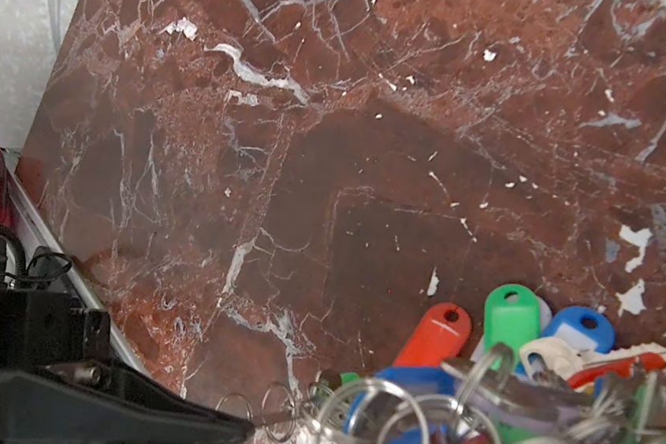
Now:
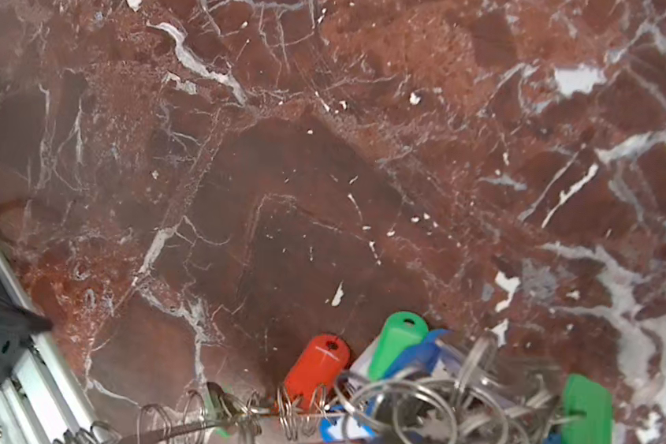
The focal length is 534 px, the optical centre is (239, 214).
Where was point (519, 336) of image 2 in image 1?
[661, 297]
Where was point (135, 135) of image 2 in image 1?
[204, 157]
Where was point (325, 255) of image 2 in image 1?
[412, 242]
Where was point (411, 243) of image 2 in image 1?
[509, 211]
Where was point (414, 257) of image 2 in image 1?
[514, 226]
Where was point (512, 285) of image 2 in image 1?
[643, 238]
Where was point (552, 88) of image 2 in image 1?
[654, 5]
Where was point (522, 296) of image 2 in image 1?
[657, 248]
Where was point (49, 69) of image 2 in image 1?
[121, 113]
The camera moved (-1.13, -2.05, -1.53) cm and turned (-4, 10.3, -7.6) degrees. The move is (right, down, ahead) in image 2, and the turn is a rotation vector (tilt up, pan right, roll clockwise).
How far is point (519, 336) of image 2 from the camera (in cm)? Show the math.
Same point in image 1: (661, 297)
Lens distortion: small, but non-square pixels can throw off triangulation
Estimated depth ≈ 25.5 cm
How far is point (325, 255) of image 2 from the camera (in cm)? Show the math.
Same point in image 1: (412, 242)
Lens distortion: small
Corrected for the turn = (412, 242) rotated by (4, -10.3, 7.6) degrees = (308, 220)
Disparity in y = 220 - 255 = -35 px
Pixels from centre = 220 - 214 = 6 px
Depth = (focal length · move down - pixels from centre · move ahead) / disparity = (534 · (-2.05) - 6 · (-1.53)) / (-35) = (-1094.7 - (-9.18)) / (-35) = -1085.52 / (-35) = 31.0 cm
